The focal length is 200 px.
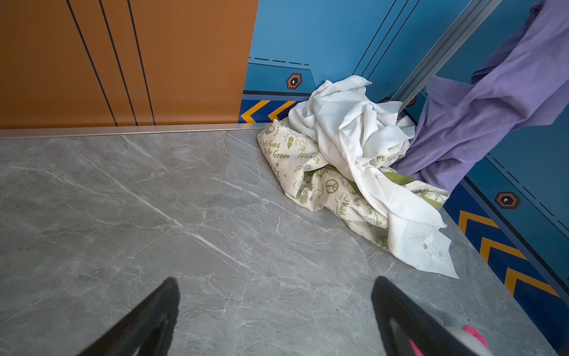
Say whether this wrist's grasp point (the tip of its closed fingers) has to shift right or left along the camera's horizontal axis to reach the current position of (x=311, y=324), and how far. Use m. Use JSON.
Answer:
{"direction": "right", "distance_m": 0.055}

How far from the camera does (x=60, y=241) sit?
0.289m

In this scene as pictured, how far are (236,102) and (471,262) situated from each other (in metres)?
0.723

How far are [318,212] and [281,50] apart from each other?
35.1 centimetres

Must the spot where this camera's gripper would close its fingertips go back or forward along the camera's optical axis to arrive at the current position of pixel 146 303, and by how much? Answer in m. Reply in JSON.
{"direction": "back", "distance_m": 0.021}

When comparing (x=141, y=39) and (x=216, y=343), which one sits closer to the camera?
(x=216, y=343)

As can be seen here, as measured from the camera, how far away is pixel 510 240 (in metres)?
0.538

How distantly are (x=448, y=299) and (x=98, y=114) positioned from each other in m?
0.829

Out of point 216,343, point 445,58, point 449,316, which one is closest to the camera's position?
point 216,343

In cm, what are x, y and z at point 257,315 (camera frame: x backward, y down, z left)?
(-31.3, 20.7, 3.4)

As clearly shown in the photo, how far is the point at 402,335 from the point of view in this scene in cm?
8.0

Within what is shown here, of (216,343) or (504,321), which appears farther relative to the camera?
(504,321)

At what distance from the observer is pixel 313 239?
1.359ft

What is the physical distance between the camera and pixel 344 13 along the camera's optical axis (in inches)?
17.03

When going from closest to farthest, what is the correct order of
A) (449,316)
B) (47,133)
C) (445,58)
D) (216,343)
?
(216,343)
(47,133)
(449,316)
(445,58)

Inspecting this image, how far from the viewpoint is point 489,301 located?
46.6 centimetres

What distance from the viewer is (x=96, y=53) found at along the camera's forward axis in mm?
332

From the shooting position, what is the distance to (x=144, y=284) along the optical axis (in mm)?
292

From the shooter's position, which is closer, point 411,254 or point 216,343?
point 216,343

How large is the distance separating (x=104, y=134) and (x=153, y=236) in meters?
0.235

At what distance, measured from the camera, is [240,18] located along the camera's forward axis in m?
0.369

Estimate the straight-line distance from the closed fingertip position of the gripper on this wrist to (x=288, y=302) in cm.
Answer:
28.6

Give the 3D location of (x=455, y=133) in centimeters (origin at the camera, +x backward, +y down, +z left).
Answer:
(-39.8, -7.6, -35.4)

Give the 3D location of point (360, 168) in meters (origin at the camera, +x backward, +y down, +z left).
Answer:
(-0.378, -0.012, -0.155)

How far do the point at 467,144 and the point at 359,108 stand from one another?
0.220m

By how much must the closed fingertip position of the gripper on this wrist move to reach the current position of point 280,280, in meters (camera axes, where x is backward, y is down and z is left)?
(-0.257, 0.123, -0.004)

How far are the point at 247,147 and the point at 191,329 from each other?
346mm
